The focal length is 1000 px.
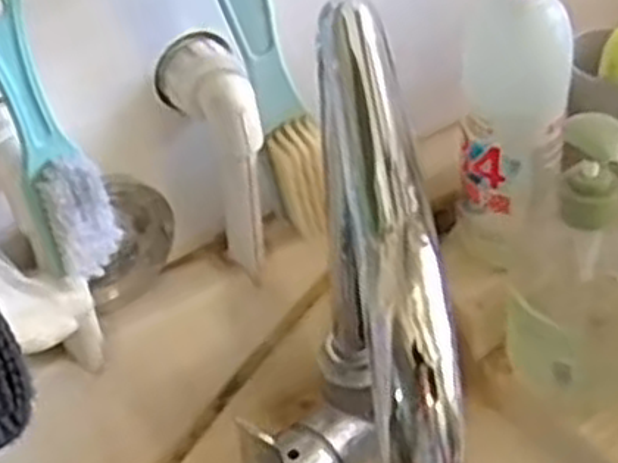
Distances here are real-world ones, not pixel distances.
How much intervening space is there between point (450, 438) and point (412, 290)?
39 millimetres

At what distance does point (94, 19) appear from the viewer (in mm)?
464

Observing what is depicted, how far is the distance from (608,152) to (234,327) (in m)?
0.243

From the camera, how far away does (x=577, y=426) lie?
55.6 centimetres

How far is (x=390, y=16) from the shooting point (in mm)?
590

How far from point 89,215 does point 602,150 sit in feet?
0.797

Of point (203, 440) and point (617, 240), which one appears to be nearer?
point (617, 240)

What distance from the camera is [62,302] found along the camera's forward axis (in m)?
0.482

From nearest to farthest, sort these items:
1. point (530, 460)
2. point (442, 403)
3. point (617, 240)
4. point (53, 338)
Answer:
point (442, 403), point (53, 338), point (617, 240), point (530, 460)

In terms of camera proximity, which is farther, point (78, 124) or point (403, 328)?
point (78, 124)

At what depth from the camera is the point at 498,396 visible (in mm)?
603

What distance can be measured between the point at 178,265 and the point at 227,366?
0.219ft

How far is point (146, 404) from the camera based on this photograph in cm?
57.8

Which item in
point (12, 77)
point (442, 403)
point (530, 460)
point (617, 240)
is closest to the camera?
point (442, 403)

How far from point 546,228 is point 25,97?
0.297 meters

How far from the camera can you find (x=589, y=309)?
0.564 m

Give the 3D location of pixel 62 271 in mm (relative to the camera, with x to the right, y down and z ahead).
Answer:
(-116, 19, 482)

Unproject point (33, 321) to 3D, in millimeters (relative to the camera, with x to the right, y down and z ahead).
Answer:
(-125, 40, 464)

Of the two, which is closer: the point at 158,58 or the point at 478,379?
the point at 158,58

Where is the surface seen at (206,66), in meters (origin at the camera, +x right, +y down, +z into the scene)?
(-0.051, -0.083, 0.504)

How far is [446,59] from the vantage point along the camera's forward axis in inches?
23.45

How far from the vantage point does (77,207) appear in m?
0.455

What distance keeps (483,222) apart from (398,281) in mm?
349
